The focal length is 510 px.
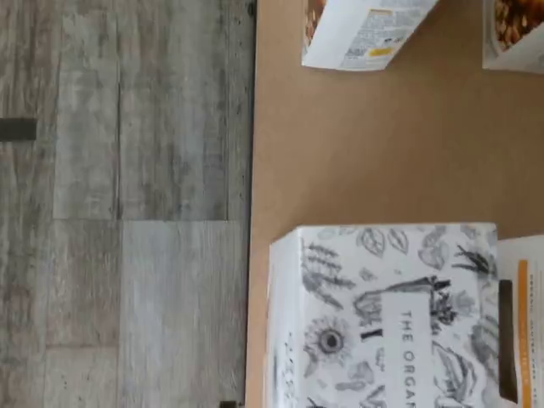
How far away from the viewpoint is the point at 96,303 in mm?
397

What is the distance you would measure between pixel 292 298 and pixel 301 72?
8.71 inches

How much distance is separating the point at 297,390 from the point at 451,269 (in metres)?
0.061

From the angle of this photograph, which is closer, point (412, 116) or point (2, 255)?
point (412, 116)

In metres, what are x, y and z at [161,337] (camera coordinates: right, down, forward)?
(-0.091, 0.097, 0.399)

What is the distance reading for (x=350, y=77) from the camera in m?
0.355

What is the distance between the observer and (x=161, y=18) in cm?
42.5

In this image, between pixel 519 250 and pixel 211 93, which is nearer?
pixel 519 250

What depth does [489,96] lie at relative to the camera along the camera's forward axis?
1.189 feet

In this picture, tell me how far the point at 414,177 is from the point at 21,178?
0.976 ft

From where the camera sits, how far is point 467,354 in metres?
0.155

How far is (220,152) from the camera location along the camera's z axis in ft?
1.375

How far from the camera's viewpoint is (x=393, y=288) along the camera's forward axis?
15.7cm

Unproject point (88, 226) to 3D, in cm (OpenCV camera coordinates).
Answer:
(-14.9, 1.0, 40.2)

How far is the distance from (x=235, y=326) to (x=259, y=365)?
8.2 cm

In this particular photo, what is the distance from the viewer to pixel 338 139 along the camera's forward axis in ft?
1.149

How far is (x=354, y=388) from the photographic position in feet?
0.500

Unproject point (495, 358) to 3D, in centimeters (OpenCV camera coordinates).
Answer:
(6.6, 4.4, 15.8)

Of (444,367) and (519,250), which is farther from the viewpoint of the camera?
(519,250)

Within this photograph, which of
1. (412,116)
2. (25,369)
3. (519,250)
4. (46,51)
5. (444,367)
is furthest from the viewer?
(46,51)

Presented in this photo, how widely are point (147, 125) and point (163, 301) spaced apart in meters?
0.141

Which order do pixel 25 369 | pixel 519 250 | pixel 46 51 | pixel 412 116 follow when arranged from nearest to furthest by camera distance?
pixel 519 250
pixel 412 116
pixel 25 369
pixel 46 51

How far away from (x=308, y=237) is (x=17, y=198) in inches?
12.66
